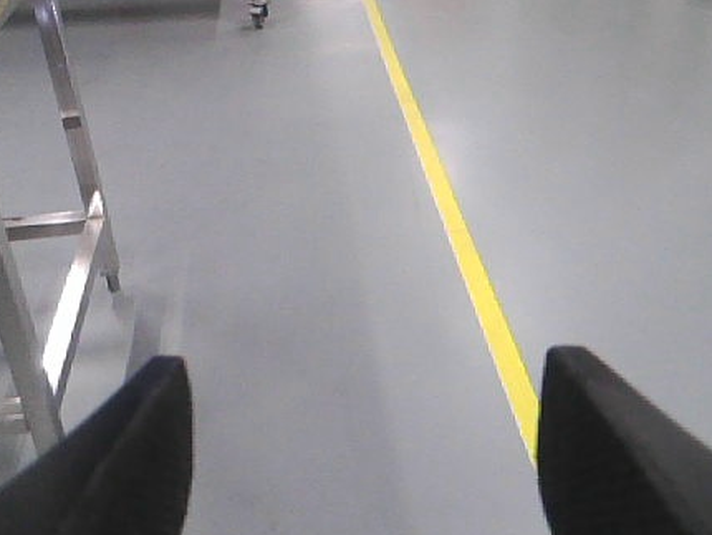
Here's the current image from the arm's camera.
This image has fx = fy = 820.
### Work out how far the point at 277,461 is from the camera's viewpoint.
1468 millimeters.

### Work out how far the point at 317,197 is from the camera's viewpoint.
2202 millimeters.

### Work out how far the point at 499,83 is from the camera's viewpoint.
2795 millimeters.

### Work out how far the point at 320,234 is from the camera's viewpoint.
2053 millimeters.

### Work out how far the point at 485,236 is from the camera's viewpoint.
2021 millimeters.

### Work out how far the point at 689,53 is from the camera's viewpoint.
2953 millimeters.

